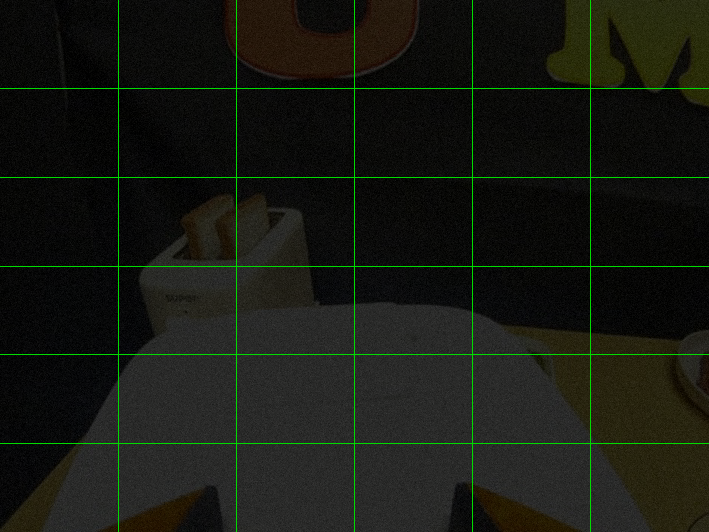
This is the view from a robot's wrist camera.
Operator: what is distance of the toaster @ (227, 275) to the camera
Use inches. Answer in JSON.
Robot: {"value_in": 16}
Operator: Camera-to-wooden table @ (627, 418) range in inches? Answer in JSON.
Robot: {"value_in": 15}
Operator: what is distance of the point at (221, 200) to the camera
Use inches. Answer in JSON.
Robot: {"value_in": 18}
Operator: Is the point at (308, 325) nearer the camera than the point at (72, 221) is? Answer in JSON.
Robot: {"value": true}
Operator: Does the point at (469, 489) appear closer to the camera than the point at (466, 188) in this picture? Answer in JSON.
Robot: {"value": true}
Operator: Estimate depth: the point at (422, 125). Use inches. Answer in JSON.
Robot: {"value_in": 23}
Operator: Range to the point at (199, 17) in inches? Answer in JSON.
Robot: {"value_in": 22}
